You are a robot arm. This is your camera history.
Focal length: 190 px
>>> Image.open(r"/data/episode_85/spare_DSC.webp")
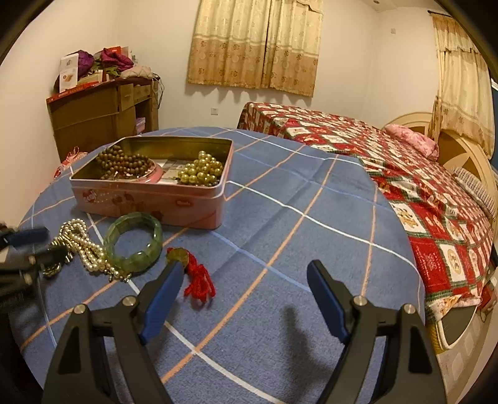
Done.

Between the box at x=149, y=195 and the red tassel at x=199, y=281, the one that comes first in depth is the red tassel.
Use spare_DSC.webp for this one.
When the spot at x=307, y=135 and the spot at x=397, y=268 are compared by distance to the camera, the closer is the spot at x=397, y=268.
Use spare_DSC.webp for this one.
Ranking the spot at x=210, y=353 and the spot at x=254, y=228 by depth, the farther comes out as the spot at x=254, y=228.
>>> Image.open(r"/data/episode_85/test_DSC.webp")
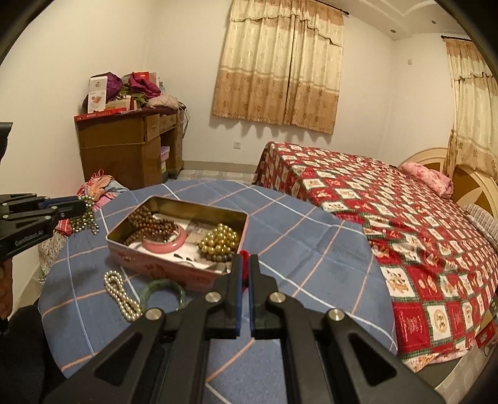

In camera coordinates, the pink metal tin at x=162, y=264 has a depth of 219 mm.
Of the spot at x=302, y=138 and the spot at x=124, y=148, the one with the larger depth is the spot at x=302, y=138.
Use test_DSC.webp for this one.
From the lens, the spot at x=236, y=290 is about 86 mm away.
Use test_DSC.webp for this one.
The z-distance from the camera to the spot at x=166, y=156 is 1677 mm.
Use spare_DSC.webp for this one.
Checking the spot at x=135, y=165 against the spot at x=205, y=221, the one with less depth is the spot at x=205, y=221.
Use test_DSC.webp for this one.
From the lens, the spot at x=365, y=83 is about 1741 mm away.
